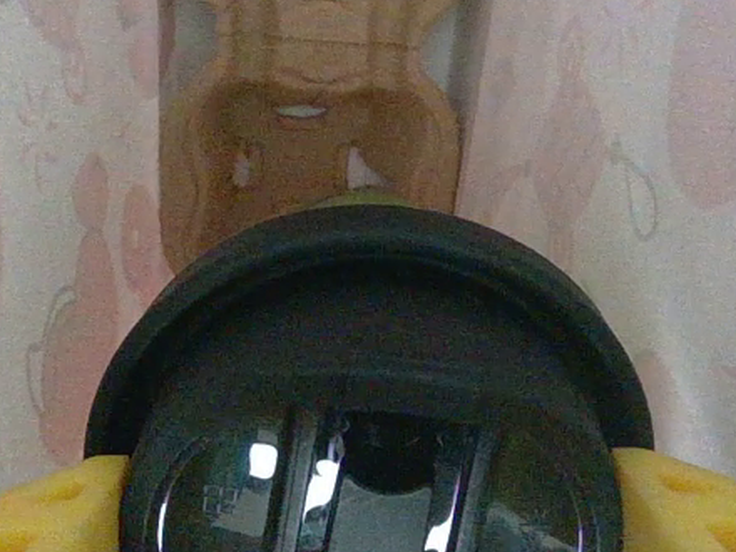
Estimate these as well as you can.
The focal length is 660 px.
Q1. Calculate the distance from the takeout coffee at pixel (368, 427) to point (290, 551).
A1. Approximately 2 cm

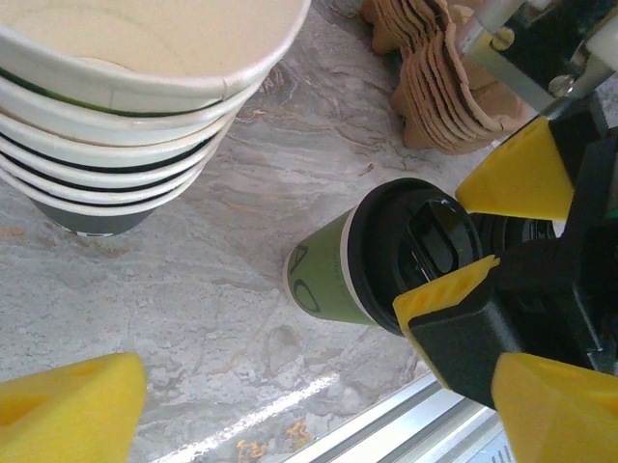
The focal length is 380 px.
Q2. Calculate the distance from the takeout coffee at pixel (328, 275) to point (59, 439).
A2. Approximately 16 cm

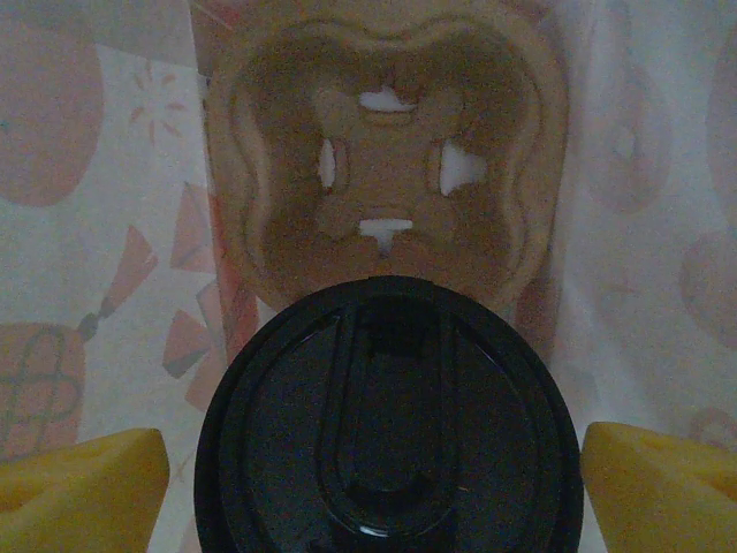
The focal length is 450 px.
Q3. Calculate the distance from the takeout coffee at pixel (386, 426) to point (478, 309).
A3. Approximately 4 cm

